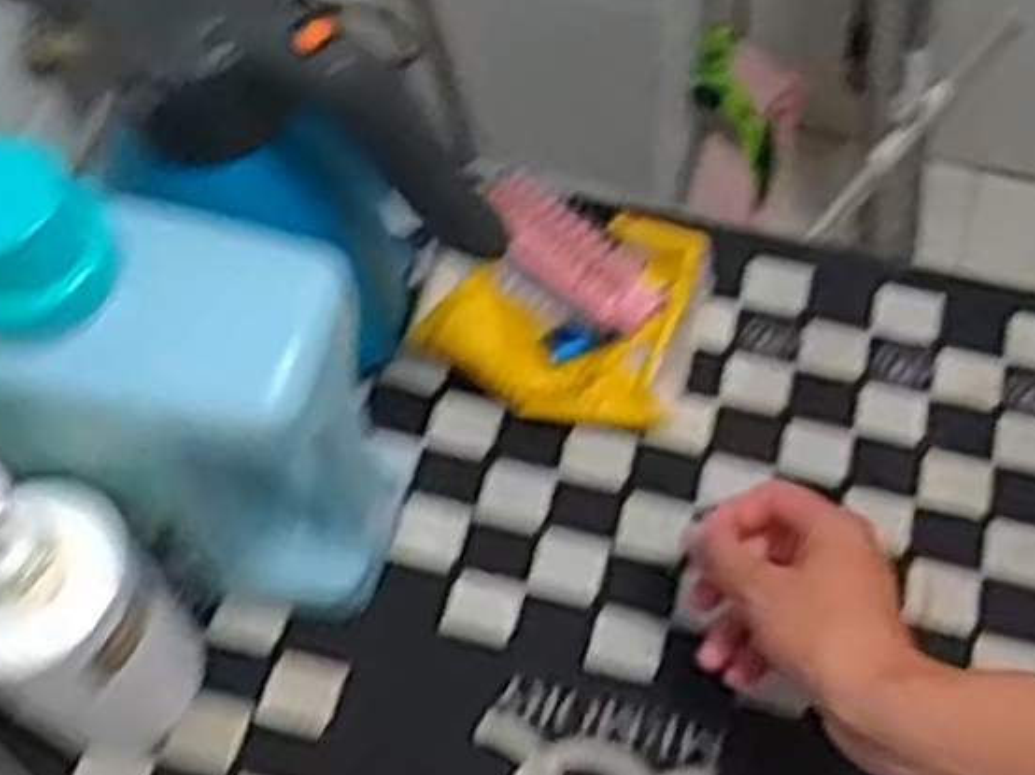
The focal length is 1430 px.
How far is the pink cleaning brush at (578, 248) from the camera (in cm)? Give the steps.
Opposite edges: (485, 185), (652, 318)
Physical span across the line of sight ≈ 11.0 cm
Apparent span = √((652 − 485)² + (318 − 185)²) = 213 px
Distance = focal length × physical span ÷ apparent span = 1430 × 11.0 ÷ 213 = 73.8 cm
